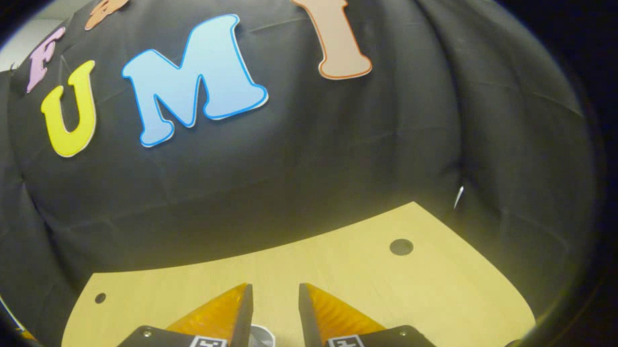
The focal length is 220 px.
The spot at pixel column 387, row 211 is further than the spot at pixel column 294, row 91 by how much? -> The extra depth of the spot at pixel column 387, row 211 over the spot at pixel column 294, row 91 is 19 centimetres.
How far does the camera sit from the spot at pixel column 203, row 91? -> The distance between the lens and the spot at pixel column 203, row 91 is 42 centimetres.
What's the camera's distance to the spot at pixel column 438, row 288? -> From the viewpoint of this photo, the spot at pixel column 438, row 288 is 31 centimetres away.
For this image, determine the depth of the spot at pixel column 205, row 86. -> The estimated depth of the spot at pixel column 205, row 86 from the camera is 42 centimetres.
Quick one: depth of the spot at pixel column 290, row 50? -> The photo places the spot at pixel column 290, row 50 at a depth of 42 centimetres.
